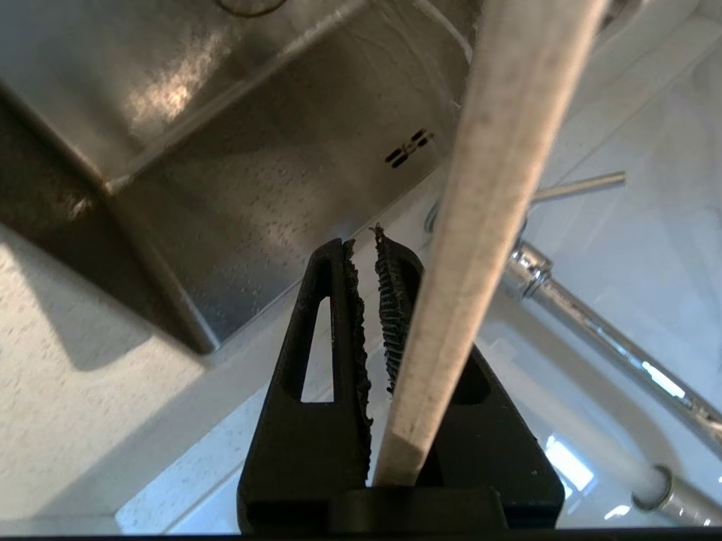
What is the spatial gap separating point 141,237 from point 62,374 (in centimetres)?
19.6

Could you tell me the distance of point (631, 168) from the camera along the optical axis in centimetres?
52.2

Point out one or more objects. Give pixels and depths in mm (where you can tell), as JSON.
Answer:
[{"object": "faucet", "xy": [626, 353], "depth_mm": 388}, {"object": "cutting board", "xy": [476, 226]}]

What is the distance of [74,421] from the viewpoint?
11.01 inches

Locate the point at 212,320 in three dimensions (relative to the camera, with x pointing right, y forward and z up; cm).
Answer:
(-12.2, 38.7, -4.1)

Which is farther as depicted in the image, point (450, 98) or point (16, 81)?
point (450, 98)

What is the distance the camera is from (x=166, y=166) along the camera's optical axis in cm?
44.6

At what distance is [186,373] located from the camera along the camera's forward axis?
0.336 metres

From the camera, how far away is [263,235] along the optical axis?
41.5cm

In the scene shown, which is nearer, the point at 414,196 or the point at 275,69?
the point at 414,196

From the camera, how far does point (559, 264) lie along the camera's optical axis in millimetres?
481

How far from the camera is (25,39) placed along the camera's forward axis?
0.313 metres

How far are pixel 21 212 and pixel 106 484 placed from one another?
9.93 inches

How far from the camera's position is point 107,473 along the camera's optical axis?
13.89 inches

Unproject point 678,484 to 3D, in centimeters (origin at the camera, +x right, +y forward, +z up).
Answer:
(13.8, 22.2, -9.4)

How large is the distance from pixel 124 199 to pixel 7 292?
0.880 ft

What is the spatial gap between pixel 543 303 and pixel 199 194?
0.317 metres

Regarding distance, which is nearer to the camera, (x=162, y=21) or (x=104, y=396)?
(x=104, y=396)
